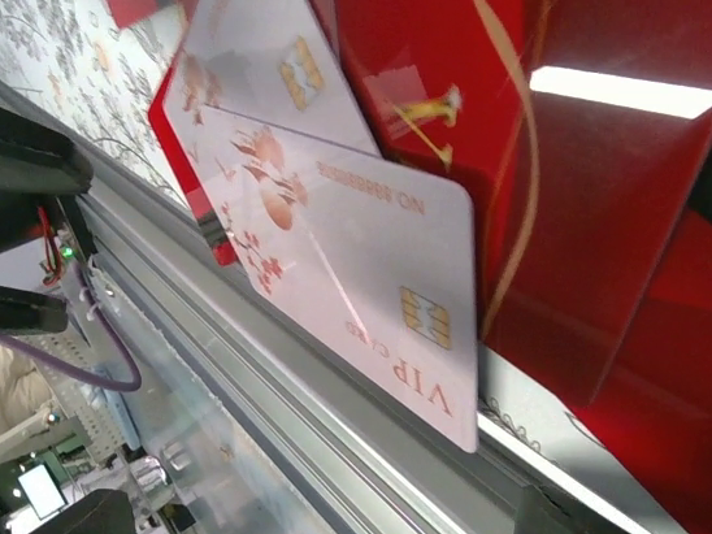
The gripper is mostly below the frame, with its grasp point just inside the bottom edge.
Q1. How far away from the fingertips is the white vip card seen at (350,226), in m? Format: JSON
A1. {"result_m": 0.051}

